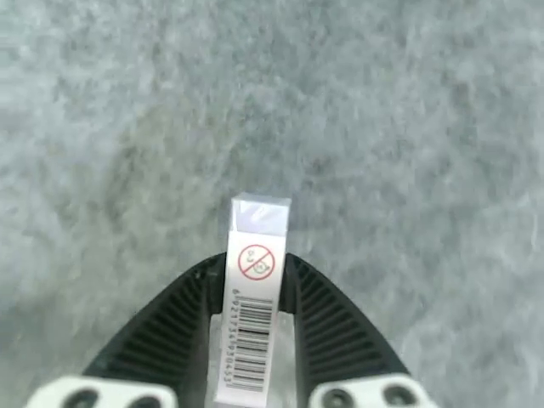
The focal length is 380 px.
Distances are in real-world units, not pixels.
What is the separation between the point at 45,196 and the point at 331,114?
0.13 meters

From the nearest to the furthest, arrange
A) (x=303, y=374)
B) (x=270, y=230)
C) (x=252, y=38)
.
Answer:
(x=303, y=374) < (x=270, y=230) < (x=252, y=38)

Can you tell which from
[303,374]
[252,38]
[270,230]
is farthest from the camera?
[252,38]

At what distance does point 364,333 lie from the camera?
0.10 metres

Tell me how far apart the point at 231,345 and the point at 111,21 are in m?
0.13

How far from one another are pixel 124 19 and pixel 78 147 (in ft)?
0.18

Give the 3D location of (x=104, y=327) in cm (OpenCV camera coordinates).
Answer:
(-8.2, 5.8, 18.0)

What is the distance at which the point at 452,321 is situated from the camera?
0.621ft

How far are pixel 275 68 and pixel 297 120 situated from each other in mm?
23

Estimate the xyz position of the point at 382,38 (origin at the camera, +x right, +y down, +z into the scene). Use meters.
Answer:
(0.043, -0.070, 0.162)

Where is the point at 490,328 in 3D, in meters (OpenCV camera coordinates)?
(0.105, 0.062, 0.191)

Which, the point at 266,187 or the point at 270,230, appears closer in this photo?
the point at 270,230

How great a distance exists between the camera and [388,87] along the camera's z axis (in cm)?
16.6

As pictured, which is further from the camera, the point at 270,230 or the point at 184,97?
the point at 184,97

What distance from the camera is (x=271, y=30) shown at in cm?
15.9

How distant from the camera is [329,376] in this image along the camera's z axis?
0.276 ft

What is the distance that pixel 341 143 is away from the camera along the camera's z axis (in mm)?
169

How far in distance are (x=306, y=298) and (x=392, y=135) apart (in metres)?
0.09

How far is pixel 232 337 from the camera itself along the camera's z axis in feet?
0.41

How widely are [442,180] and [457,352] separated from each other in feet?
0.29

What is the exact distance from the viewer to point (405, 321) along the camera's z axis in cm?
18.8

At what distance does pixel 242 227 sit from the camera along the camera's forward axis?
12.2 centimetres
